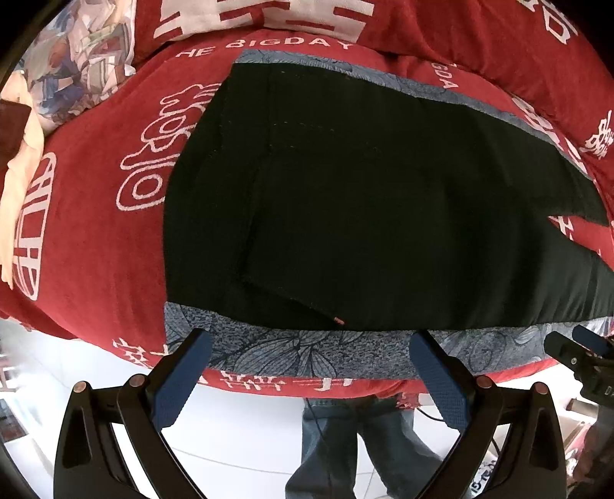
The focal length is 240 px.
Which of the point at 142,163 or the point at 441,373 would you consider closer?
the point at 441,373

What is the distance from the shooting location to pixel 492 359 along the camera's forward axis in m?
0.173

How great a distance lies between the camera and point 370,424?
1.485 ft

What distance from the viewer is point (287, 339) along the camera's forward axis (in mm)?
162

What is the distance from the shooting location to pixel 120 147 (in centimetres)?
18.4

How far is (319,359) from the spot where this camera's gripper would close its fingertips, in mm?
51

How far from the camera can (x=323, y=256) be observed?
0.160m

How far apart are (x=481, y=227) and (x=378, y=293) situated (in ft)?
0.364

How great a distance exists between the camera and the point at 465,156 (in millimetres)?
192

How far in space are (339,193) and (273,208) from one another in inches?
1.87

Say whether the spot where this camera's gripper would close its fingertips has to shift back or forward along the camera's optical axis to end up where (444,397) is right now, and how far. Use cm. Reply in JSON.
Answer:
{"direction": "back", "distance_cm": 6.2}

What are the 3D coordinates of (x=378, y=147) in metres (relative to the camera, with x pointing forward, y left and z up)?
(0.179, -0.059, 0.097)

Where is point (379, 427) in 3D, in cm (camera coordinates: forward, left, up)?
(42.9, -16.0, -37.8)

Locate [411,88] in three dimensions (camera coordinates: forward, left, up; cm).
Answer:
(22.7, -13.3, 22.5)

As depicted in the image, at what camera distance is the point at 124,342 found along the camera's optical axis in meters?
0.187

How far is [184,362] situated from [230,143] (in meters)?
0.163

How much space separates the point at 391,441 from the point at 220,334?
46.6cm

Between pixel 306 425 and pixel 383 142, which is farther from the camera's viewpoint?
pixel 306 425

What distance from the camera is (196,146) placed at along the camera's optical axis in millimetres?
169

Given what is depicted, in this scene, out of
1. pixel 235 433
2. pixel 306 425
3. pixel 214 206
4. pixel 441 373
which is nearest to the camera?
pixel 441 373

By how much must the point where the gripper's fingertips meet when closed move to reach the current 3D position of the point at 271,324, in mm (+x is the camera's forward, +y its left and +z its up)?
(31, 26, -10)

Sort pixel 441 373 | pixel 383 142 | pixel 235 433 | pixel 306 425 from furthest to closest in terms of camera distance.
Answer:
pixel 235 433, pixel 306 425, pixel 383 142, pixel 441 373

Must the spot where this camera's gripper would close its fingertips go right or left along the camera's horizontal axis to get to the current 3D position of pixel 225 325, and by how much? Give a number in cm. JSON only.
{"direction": "left", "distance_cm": 5.9}

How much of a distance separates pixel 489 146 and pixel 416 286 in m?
0.212

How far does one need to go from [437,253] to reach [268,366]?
15.4cm

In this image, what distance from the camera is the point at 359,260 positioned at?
162mm
